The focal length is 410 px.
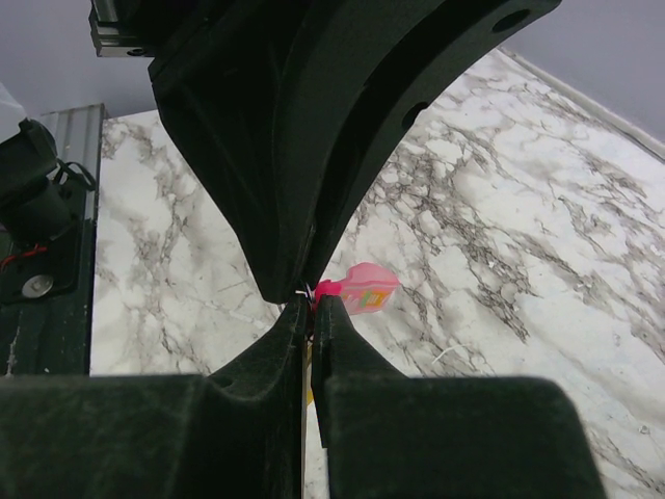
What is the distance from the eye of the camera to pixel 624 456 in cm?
30.3

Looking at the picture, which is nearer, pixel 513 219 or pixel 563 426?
pixel 563 426

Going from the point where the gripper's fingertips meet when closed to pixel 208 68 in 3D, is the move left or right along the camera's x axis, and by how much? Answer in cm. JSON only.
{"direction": "left", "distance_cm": 2.6}

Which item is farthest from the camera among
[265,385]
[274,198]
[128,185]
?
[128,185]

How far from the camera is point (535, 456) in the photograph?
30 millimetres

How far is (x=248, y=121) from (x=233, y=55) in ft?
0.064

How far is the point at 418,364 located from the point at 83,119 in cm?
62.7

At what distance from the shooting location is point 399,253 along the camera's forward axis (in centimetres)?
43.9

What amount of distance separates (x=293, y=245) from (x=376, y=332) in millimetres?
268

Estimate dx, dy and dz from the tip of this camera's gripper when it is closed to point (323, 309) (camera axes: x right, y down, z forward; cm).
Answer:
(0.4, -0.1, -2.5)

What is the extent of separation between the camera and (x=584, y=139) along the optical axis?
0.567m

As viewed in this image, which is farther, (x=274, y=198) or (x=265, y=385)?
(x=274, y=198)

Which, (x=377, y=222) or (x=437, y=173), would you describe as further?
(x=437, y=173)

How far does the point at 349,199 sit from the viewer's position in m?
0.126

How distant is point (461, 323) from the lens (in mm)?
381

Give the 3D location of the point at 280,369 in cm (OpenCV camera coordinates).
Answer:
(-1.1, 2.3, 8.1)

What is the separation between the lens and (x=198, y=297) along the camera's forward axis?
0.409m

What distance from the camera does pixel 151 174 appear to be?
1.780 ft

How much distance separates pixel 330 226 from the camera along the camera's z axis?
0.435ft

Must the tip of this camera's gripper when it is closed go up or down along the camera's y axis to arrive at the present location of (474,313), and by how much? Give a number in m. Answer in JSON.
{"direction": "down", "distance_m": 0.041}

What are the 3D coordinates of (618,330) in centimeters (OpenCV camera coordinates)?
(26.1, 7.2, 37.2)

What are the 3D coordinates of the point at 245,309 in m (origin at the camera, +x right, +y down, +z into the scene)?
(-0.086, 0.056, 0.398)

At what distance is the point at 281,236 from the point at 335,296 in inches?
1.17

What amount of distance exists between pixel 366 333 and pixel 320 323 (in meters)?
0.274

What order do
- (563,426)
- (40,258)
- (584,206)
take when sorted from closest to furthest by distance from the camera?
(563,426)
(40,258)
(584,206)

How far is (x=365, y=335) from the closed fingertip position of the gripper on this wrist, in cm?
23.7

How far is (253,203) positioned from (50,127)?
0.668 m
